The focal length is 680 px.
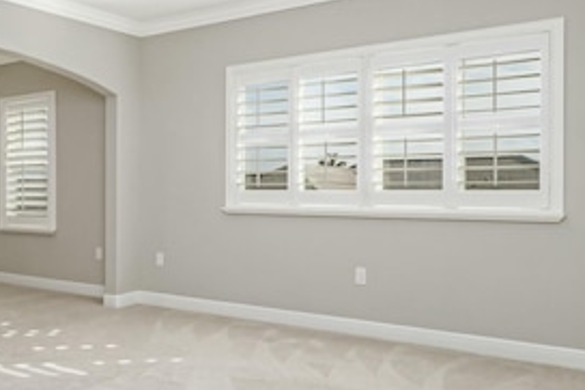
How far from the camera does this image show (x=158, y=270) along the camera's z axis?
6.36 m

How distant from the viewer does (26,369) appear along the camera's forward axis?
13.4ft

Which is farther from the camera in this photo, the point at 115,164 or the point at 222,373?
the point at 115,164

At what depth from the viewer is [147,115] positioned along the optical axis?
21.0 ft

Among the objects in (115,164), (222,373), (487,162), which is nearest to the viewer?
(222,373)

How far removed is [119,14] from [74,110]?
4.48ft

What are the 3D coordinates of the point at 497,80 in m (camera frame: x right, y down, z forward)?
(1.31, -0.76, 4.87)

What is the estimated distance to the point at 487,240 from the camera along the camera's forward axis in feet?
16.2

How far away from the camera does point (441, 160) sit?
5069 millimetres

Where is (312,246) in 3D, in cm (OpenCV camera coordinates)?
(13, 41, 557)

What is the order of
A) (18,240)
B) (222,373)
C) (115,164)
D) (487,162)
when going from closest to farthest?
(222,373) → (487,162) → (115,164) → (18,240)

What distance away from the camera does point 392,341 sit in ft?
17.1

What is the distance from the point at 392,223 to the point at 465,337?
0.92 metres

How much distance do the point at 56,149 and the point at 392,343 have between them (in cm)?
402

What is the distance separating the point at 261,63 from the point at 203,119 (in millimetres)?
745

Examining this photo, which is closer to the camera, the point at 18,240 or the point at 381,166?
the point at 381,166

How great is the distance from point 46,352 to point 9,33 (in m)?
2.45

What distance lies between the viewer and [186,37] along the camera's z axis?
6.15m

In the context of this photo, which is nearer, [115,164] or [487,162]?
[487,162]

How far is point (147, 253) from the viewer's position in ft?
21.1

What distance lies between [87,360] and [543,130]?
3279 mm

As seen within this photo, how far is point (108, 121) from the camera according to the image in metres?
6.24

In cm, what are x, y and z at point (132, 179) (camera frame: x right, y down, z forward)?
(-153, -14, 632)
